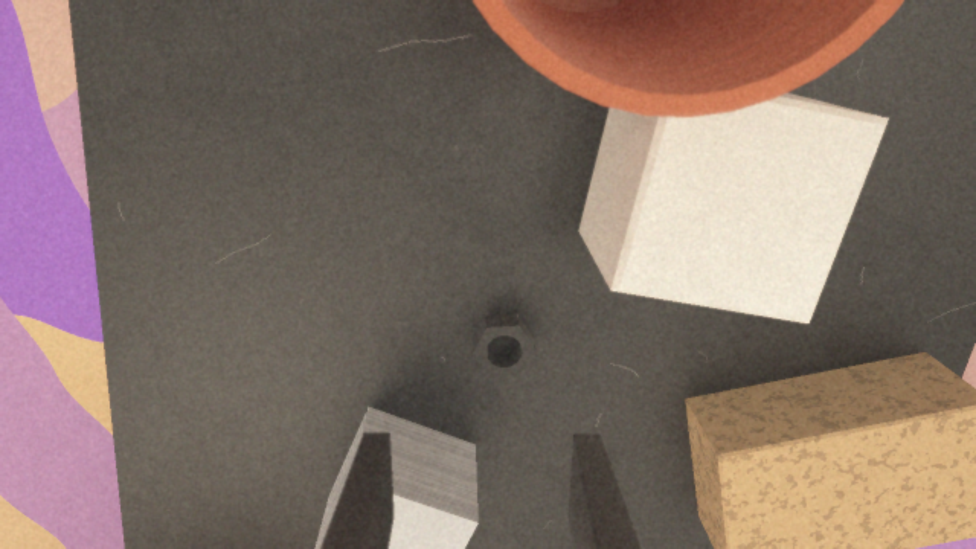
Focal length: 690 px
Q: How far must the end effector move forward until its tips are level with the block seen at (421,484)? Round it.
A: 5 centimetres.
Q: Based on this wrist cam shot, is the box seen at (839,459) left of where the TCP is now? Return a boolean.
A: False
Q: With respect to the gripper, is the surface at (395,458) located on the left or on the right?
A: Left.
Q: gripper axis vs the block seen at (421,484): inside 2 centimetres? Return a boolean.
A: False
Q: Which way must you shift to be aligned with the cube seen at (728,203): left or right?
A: Right.
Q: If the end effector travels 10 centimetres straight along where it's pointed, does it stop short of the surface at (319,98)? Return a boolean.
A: False
